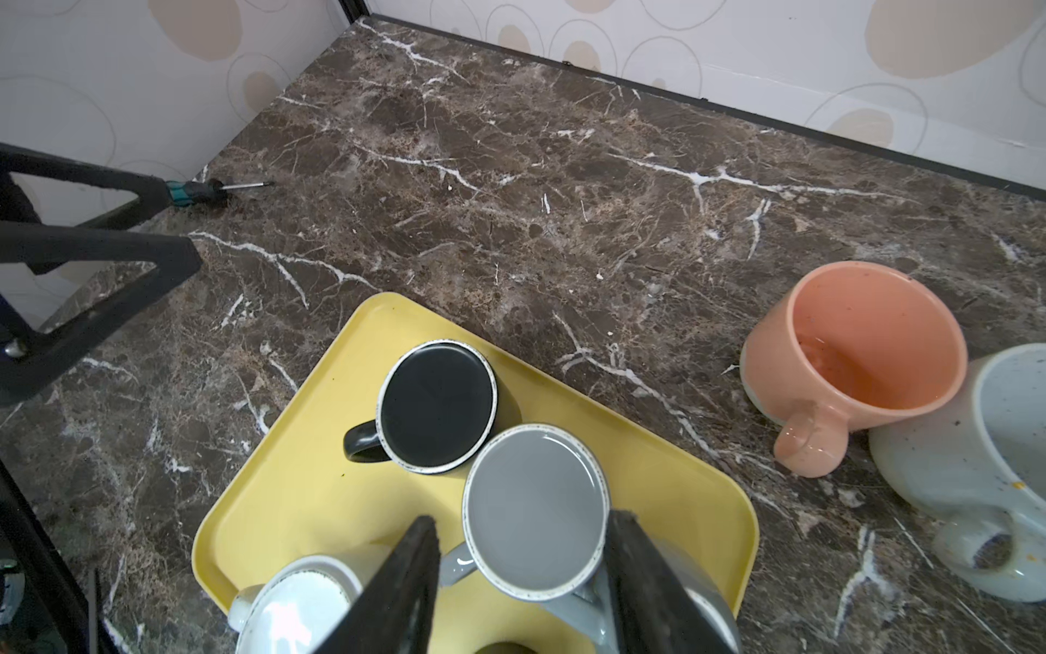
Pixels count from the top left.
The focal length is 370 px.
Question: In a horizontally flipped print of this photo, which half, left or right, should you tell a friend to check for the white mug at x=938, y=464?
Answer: left

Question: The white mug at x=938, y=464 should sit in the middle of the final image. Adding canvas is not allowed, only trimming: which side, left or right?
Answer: left

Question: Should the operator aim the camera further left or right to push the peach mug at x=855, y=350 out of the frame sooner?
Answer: left

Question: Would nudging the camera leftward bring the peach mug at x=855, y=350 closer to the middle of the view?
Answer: no

